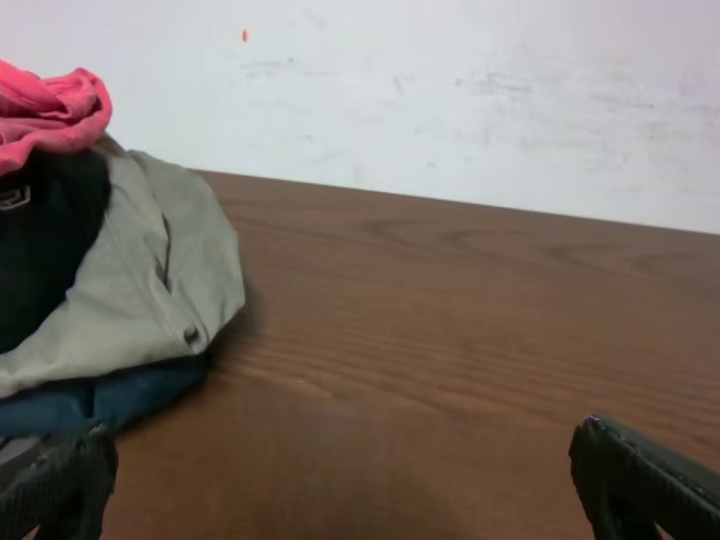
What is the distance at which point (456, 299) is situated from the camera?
1.431 ft

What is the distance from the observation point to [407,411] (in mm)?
321

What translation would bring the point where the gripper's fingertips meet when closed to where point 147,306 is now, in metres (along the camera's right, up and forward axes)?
(-0.104, 0.015, 0.149)

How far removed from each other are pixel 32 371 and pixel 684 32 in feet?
2.072

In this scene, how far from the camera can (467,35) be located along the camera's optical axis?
52.2 cm

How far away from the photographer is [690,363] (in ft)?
1.288

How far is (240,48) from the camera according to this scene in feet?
1.813

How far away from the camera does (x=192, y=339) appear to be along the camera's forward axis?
0.260 meters

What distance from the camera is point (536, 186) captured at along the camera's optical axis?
60.2cm

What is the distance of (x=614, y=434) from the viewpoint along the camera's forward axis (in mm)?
85

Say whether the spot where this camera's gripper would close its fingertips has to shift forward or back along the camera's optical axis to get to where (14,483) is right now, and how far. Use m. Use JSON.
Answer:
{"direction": "back", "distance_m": 0.029}

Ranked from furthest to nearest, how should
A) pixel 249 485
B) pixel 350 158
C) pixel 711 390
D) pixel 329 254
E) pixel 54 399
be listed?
pixel 350 158, pixel 329 254, pixel 711 390, pixel 249 485, pixel 54 399

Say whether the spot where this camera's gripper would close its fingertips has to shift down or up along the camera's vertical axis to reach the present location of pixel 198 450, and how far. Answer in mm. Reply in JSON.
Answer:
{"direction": "down", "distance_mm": 71}

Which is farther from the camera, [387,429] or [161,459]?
[387,429]

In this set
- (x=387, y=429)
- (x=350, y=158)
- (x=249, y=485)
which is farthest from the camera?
(x=350, y=158)

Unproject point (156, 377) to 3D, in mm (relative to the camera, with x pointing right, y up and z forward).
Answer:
(-112, -59, 263)

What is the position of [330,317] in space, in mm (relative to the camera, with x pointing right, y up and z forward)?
(-24, -38, 398)

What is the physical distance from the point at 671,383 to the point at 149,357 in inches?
14.37

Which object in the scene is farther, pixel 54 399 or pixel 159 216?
pixel 159 216

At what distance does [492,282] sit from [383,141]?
23.0cm

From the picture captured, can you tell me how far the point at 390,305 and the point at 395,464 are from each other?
6.23 inches

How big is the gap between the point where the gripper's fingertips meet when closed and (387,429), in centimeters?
22.2

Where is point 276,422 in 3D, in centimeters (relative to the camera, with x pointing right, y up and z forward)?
(-5.2, -9.5, 30.2)

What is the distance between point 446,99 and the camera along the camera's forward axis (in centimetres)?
55.9

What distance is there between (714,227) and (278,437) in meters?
0.597

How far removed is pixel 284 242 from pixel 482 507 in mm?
311

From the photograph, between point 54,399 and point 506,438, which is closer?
point 54,399
